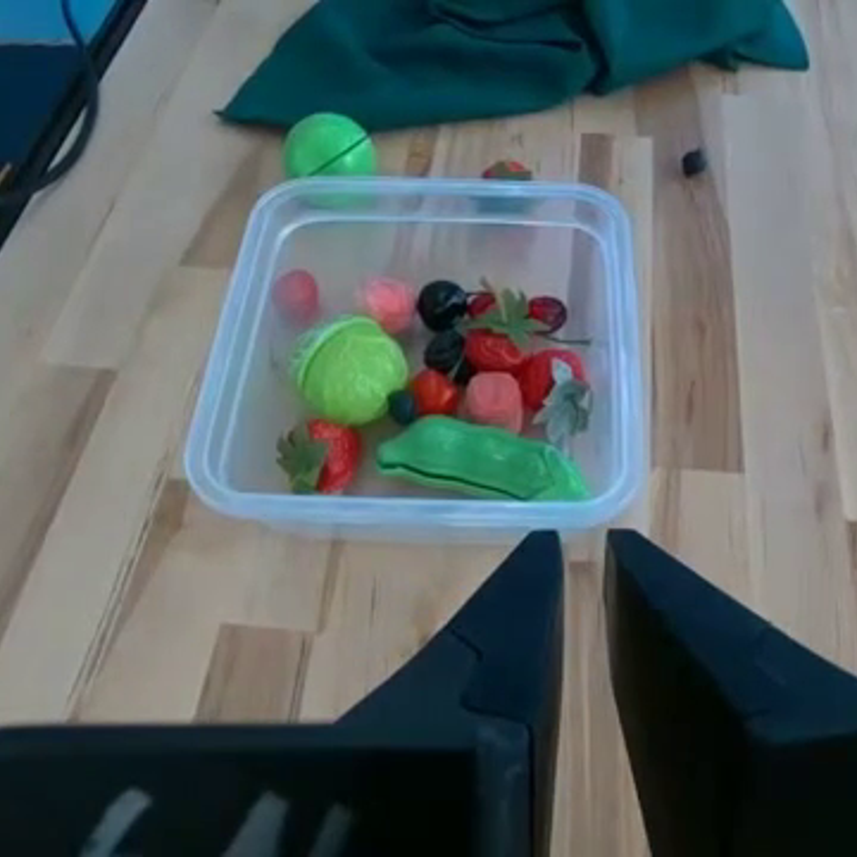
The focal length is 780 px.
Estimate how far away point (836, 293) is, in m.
0.410
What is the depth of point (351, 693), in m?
0.305
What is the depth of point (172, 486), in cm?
35.0
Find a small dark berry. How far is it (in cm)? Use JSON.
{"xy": [401, 401], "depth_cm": 34.2}
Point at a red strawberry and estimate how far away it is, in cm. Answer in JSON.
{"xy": [322, 443], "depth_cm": 33.4}
